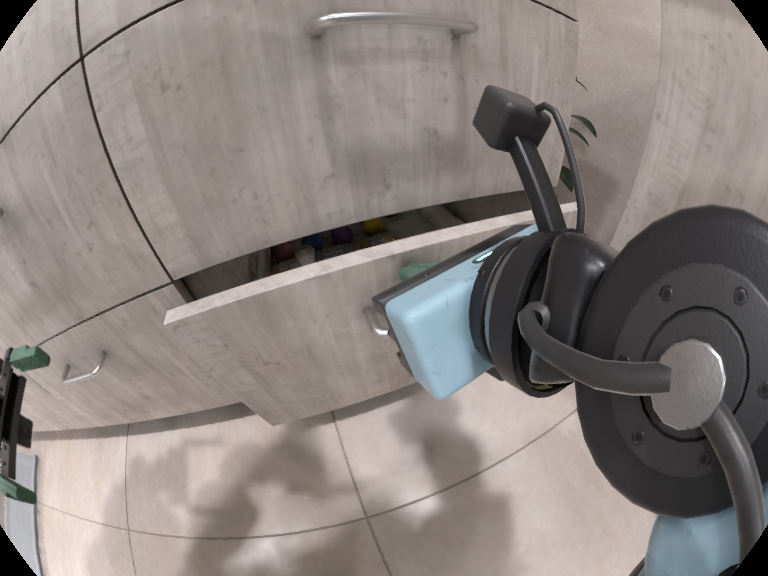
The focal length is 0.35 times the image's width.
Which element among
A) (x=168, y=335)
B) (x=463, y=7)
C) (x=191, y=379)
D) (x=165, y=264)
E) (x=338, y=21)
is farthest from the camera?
(x=191, y=379)

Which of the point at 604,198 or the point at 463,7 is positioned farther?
the point at 604,198

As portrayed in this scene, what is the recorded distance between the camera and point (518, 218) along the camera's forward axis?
260 mm

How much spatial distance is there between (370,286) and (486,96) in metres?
0.183

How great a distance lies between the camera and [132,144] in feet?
0.421

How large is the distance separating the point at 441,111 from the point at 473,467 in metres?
0.534

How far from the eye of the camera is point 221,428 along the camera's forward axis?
466 mm

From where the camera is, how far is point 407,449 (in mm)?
439

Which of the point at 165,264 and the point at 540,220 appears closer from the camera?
the point at 540,220

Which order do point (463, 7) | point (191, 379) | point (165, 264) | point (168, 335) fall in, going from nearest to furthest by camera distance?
1. point (463, 7)
2. point (165, 264)
3. point (168, 335)
4. point (191, 379)

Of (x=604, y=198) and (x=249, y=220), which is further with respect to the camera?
(x=604, y=198)

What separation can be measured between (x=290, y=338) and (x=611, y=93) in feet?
3.690

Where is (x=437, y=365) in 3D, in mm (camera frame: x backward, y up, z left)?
(-108, -32, -22)

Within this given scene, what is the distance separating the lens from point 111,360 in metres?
0.241

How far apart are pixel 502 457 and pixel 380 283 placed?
42.1cm

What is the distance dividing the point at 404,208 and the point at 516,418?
1.505 ft

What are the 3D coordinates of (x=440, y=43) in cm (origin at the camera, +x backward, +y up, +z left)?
(-16.2, 20.8, -4.8)

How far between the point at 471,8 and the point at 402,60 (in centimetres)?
9.2

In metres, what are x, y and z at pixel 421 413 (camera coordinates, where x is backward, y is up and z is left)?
(-0.489, -0.245, -0.073)

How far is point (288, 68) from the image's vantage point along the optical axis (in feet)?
0.481

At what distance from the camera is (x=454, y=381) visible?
4.40 inches

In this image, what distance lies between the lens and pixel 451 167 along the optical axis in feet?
0.829

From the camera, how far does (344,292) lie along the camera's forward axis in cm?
23.7
